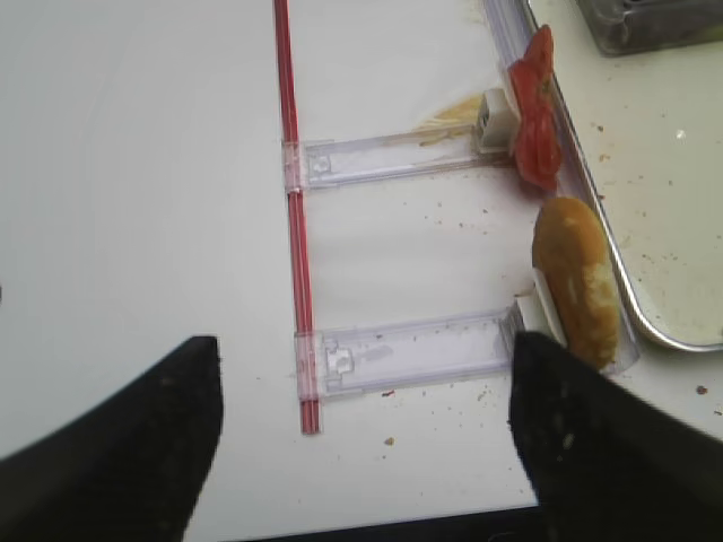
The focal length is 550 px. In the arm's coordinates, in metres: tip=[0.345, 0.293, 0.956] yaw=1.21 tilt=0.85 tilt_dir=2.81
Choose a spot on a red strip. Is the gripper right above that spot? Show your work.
Red strip: at (297, 220)
Spot straight below the gripper: (373, 466)
Gap right in the picture ~ -0.047 m
Gap up in the picture ~ 0.151 m
Picture right, in the arm's axes = (cos(yaw), sin(yaw)) = (cos(1.21), sin(1.21)) = (0.353, 0.936)
Picture up, in the arm's axes = (-sin(yaw), cos(yaw)) = (-0.936, 0.353)
Move = gap right * picture right + gap up * picture up = -0.047 * (0.353, 0.936) + 0.151 * (-0.936, 0.353) = (-0.158, 0.009) m
Goal = tip + move = (0.345, 0.293) + (-0.158, 0.009) = (0.187, 0.302) m
Length of the move = sqrt((-0.158)**2 + 0.009**2) = 0.158 m
Lined up (within 0.02 m)? 0.158 >= 0.02, so no
